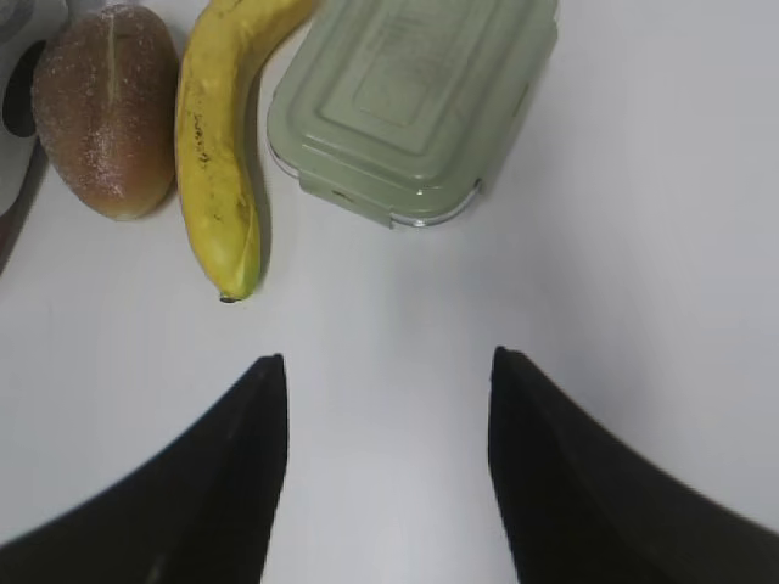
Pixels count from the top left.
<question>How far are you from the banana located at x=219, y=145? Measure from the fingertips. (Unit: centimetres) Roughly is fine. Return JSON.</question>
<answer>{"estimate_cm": 21}</answer>
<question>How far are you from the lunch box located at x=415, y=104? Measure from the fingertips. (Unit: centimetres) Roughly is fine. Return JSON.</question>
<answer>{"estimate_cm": 17}</answer>
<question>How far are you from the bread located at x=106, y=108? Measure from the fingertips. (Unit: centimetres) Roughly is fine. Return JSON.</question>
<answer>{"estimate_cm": 23}</answer>
